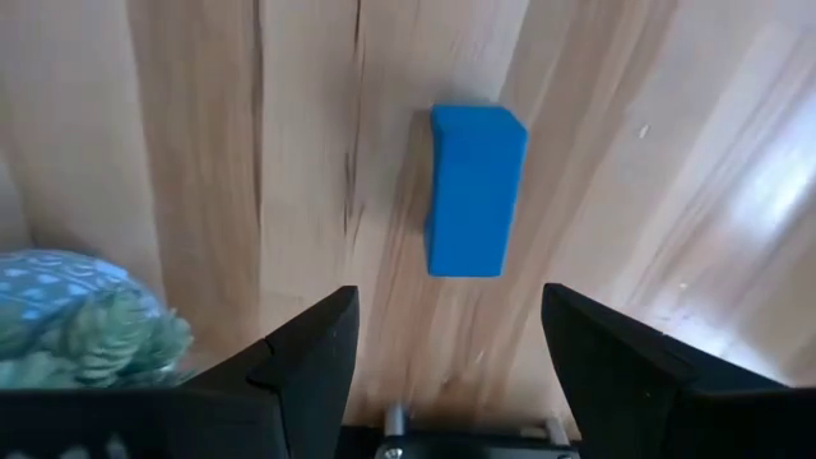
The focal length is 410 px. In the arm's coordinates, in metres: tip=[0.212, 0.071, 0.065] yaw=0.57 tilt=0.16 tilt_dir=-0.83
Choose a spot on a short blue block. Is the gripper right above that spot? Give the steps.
Short blue block: at (474, 189)
Going straight down, the gripper lands at: (441, 215)
Offset right in the picture ≈ 0.011 m
Offset up in the picture ≈ 0.010 m
Picture right, in the arm's axes = (cos(yaw), sin(yaw)) = (cos(0.57), sin(0.57)) = (0.842, 0.540)
Picture up, in the arm's axes = (-sin(yaw), cos(yaw)) = (-0.540, 0.842)
Move = offset right × picture right + offset up × picture up = 0.011 × (0.842, 0.540) + 0.010 × (-0.540, 0.842) = (0.004, 0.014) m
Goal = tip + move = (0.212, 0.071) + (0.004, 0.014) = (0.216, 0.085) m
Distance to move = √(0.004² + 0.014²) = 0.015 m
Lined up (within 0.02 m)? 0.015 < 0.02, so yes
